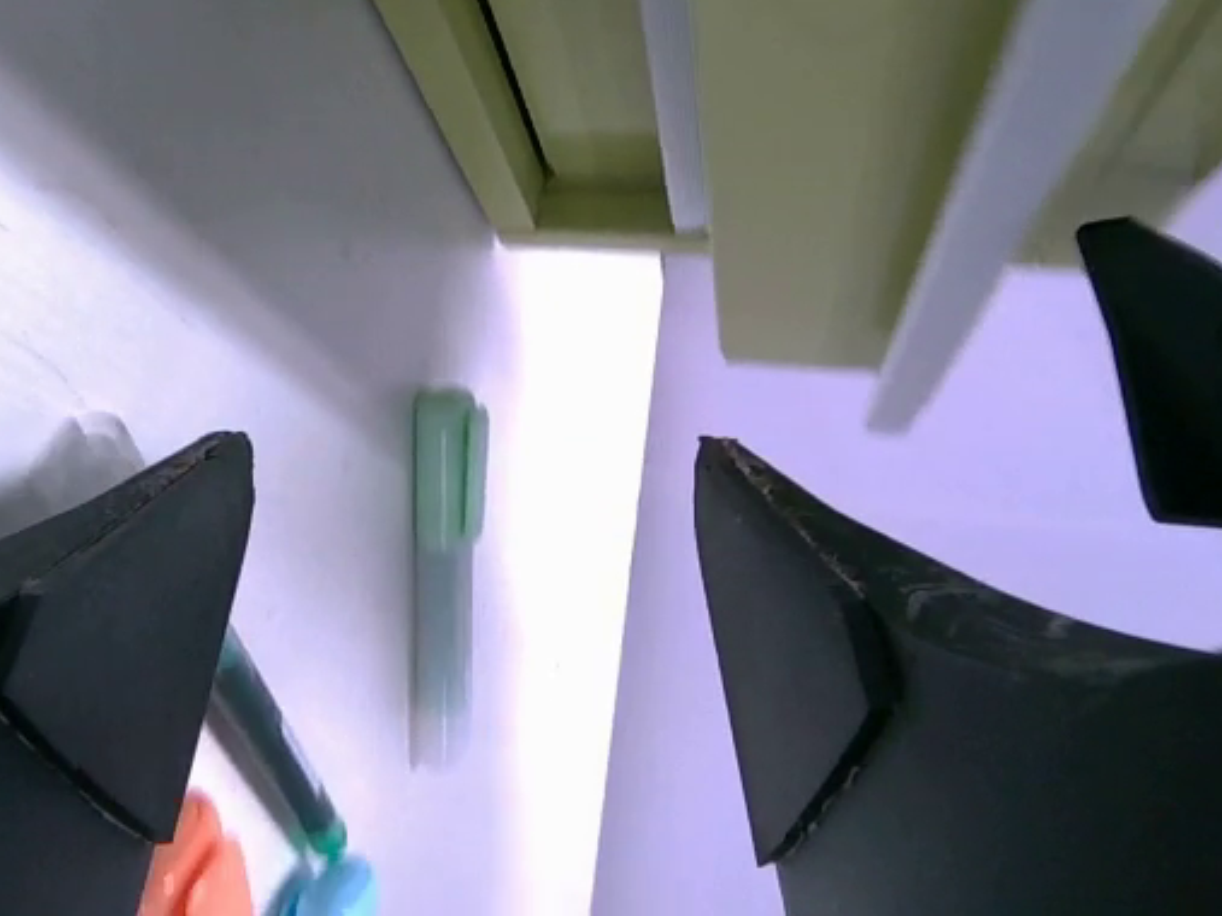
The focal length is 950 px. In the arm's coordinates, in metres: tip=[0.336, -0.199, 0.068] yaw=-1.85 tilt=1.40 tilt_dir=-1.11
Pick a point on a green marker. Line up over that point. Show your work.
Green marker: pixel (442, 567)
Where the gripper would land: (174, 435)
Offset right in the picture ≈ 0.116 m
Offset up in the picture ≈ -0.069 m
Picture right, in the arm's axes = (cos(yaw), sin(yaw)) = (cos(-1.85), sin(-1.85)) = (-0.276, -0.961)
Picture up, in the arm's axes = (-sin(yaw), cos(yaw)) = (0.961, -0.276)
Move = offset right × picture right + offset up × picture up = 0.116 × (-0.276, -0.961) + (-0.069) × (0.961, -0.276) = (-0.098, -0.092) m
Goal = tip + move = (0.336, -0.199) + (-0.098, -0.092) = (0.238, -0.291) m
Length of the move = √((-0.098)² + (-0.092)²) = 0.134 m
Lined up before moving (within 0.02 m)? 0.134 ≥ 0.02, so no
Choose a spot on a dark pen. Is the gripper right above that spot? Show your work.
Dark pen: pixel (266, 741)
Where the gripper would land: (174, 435)
Offset right in the picture ≈ 0.021 m
Offset up in the picture ≈ -0.068 m
Picture right, in the arm's axes = (cos(yaw), sin(yaw)) = (cos(-1.85), sin(-1.85)) = (-0.276, -0.961)
Picture up, in the arm's axes = (-sin(yaw), cos(yaw)) = (0.961, -0.276)
Move = offset right × picture right + offset up × picture up = 0.021 × (-0.276, -0.961) + (-0.068) × (0.961, -0.276) = (-0.071, -0.001) m
Goal = tip + move = (0.336, -0.199) + (-0.071, -0.001) = (0.265, -0.200) m
Length of the move = √((-0.071)² + (-0.001)²) = 0.071 m
Lined up (within 0.02 m)? 0.071 ≥ 0.02, so no
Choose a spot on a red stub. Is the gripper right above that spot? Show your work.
Red stub: pixel (184, 868)
Where the gripper would land: (174, 435)
Offset right in the picture ≈ -0.020 m
Offset up in the picture ≈ -0.066 m
Picture right, in the arm's axes = (cos(yaw), sin(yaw)) = (cos(-1.85), sin(-1.85)) = (-0.276, -0.961)
Picture up, in the arm's axes = (-sin(yaw), cos(yaw)) = (0.961, -0.276)
Move = offset right × picture right + offset up × picture up = -0.020 × (-0.276, -0.961) + (-0.066) × (0.961, -0.276) = (-0.058, 0.037) m
Goal = tip + move = (0.336, -0.199) + (-0.058, 0.037) = (0.278, -0.162) m
Length of the move = √((-0.058)² + 0.037²) = 0.069 m
Lined up (within 0.02 m)? 0.069 ≥ 0.02, so no
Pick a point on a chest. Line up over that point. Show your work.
Chest: pixel (811, 51)
Where the gripper would land: (174, 435)
Offset right in the picture ≈ 0.040 m
Offset up in the picture ≈ 0.065 m
Picture right, in the arm's axes = (cos(yaw), sin(yaw)) = (cos(-1.85), sin(-1.85)) = (-0.276, -0.961)
Picture up, in the arm's axes = (-sin(yaw), cos(yaw)) = (0.961, -0.276)
Move = offset right × picture right + offset up × picture up = 0.040 × (-0.276, -0.961) + 0.065 × (0.961, -0.276) = (0.051, -0.056) m
Goal = tip + move = (0.336, -0.199) + (0.051, -0.056) = (0.387, -0.255) m
Length of the move = √(0.051² + (-0.056)²) = 0.076 m
Lined up before moving (within 0.02 m)? 0.076 ≥ 0.02, so no
